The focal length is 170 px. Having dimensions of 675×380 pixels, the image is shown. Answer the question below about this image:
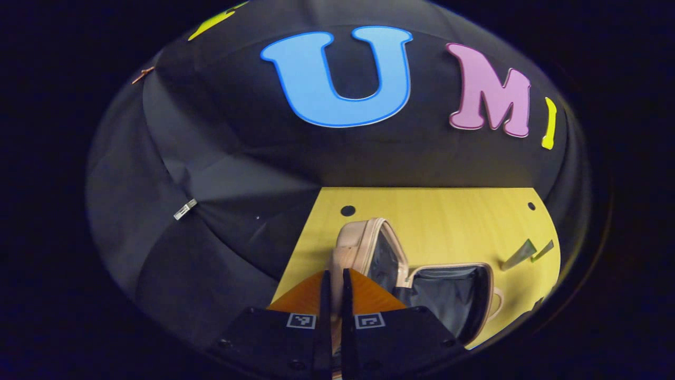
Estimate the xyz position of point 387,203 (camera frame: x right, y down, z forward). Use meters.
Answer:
(0.179, 0.045, 0.575)

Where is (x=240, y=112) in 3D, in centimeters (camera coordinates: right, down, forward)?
(-28.4, -26.9, 38.4)

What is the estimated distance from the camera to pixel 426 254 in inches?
16.20

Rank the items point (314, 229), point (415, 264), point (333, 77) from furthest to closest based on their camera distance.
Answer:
point (314, 229) → point (415, 264) → point (333, 77)

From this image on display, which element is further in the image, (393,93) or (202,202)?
(202,202)

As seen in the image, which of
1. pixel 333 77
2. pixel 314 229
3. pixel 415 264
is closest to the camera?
pixel 333 77

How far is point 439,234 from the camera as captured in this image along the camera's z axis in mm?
438

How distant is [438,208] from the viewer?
0.506 metres

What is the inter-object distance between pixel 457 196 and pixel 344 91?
555 millimetres

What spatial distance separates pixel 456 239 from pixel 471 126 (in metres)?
0.375

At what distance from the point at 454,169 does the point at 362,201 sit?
1.171 feet

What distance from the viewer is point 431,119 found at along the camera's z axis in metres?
0.338

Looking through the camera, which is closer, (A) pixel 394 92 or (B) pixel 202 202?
(A) pixel 394 92

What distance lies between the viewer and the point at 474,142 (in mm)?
348

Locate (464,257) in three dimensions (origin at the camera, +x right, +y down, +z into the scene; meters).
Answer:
(0.373, 0.213, 0.352)

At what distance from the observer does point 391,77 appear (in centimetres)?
26.6

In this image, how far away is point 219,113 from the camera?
0.382m

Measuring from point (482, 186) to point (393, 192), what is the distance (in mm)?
379

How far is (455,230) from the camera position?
42.7 centimetres

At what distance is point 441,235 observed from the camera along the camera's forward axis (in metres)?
0.432

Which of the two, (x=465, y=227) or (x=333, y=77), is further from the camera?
(x=465, y=227)

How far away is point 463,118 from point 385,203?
16.11 inches

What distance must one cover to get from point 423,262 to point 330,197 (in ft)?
1.397
